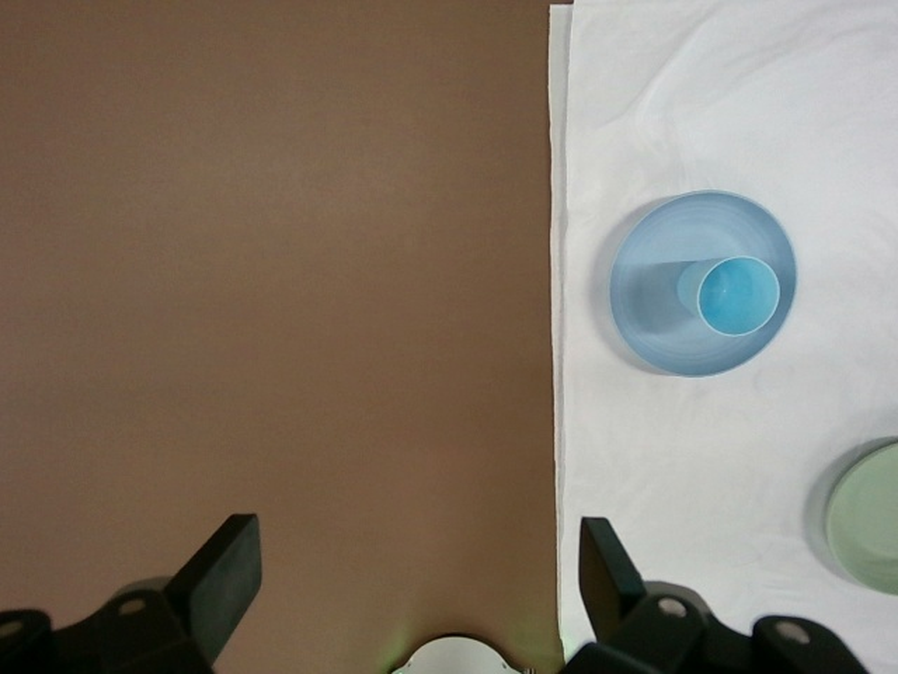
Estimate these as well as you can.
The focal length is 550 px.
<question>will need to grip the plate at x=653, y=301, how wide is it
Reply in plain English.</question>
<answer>To fit around the plate at x=653, y=301, the fingers should spread 19.7 centimeters.</answer>
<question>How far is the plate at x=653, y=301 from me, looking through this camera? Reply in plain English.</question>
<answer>Looking through the camera, the plate at x=653, y=301 is about 59.6 centimeters away.</answer>
